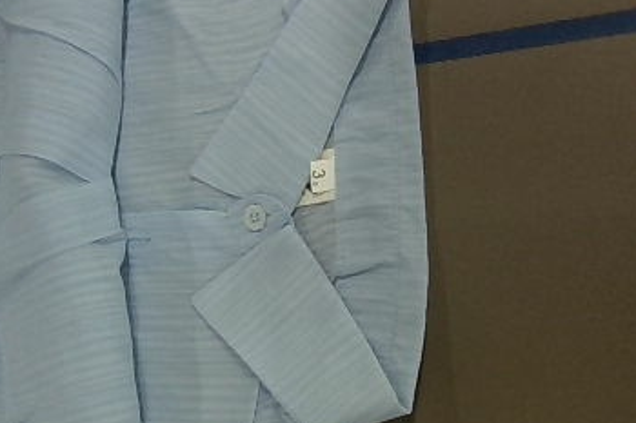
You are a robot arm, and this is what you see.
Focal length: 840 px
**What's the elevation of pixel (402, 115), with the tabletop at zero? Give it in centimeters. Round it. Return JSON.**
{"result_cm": 0}

